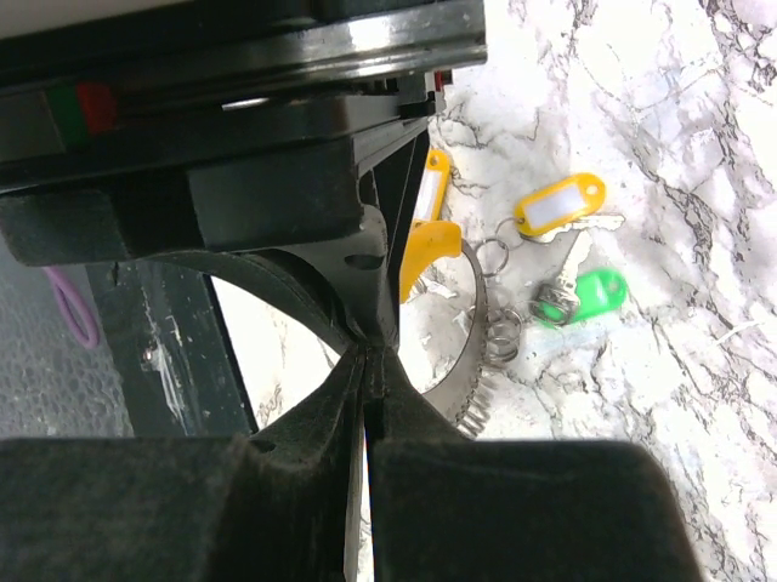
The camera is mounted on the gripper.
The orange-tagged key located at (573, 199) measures 0.8 inches across.
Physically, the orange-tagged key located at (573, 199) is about 1.9 inches in length.
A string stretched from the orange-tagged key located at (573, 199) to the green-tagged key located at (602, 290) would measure 2.0 inches.
